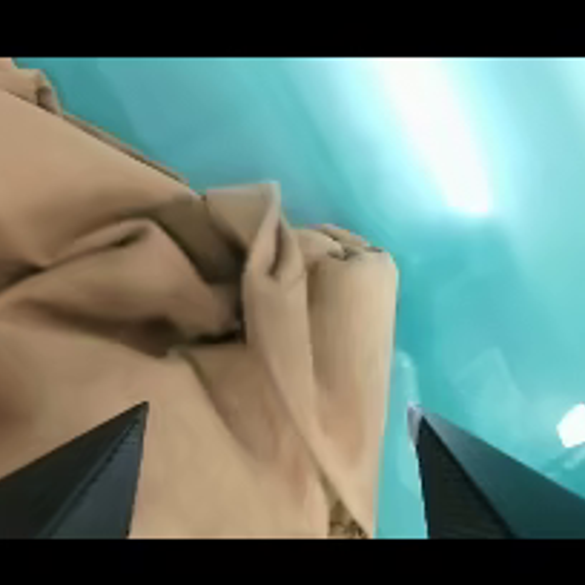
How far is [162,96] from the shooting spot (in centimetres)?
30.3

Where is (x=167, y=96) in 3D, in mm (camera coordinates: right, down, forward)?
(-55, -86, 303)

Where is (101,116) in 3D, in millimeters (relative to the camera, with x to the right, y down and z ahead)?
(-81, -75, 294)

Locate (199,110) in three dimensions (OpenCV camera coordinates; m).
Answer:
(-0.041, -0.081, 0.308)

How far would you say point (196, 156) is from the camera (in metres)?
0.308

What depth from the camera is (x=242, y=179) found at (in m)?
0.316

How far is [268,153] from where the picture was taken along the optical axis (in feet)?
1.048

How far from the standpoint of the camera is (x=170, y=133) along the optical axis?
0.304 meters

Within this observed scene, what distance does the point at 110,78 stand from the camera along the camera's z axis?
0.967 feet

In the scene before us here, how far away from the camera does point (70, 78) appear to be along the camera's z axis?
0.288 metres

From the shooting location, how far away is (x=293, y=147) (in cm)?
32.3

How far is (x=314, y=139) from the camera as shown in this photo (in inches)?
12.86
